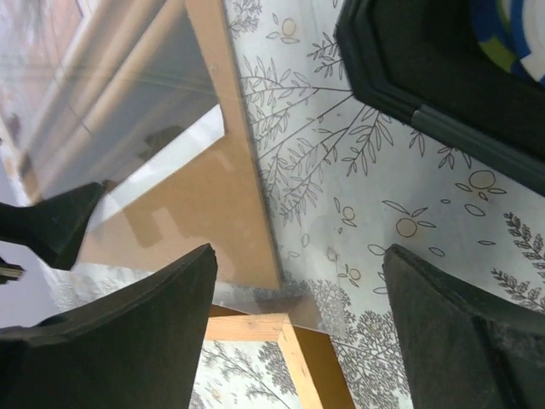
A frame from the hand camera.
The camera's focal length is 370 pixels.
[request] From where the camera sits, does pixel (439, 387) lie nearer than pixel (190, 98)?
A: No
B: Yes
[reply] B
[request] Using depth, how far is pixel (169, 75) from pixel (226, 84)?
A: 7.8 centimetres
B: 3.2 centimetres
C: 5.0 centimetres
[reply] C
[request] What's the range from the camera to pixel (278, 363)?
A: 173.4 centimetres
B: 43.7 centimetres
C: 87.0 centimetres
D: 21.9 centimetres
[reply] D
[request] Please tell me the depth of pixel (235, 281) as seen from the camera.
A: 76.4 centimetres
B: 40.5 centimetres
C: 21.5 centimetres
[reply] C
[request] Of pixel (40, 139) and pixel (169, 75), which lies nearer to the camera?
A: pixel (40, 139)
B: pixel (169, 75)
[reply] B
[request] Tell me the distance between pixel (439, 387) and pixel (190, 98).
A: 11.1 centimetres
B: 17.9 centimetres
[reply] B
